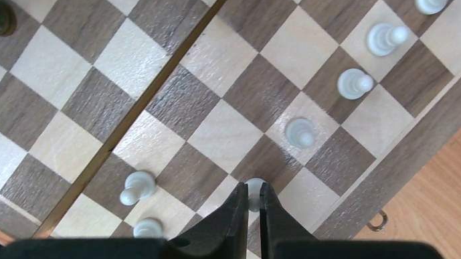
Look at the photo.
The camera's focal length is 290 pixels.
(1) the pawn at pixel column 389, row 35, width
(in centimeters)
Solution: 1.5
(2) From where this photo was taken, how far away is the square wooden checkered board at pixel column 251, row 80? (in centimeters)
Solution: 15.1
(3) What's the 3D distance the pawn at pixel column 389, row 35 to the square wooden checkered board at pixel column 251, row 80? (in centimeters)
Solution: 6.9
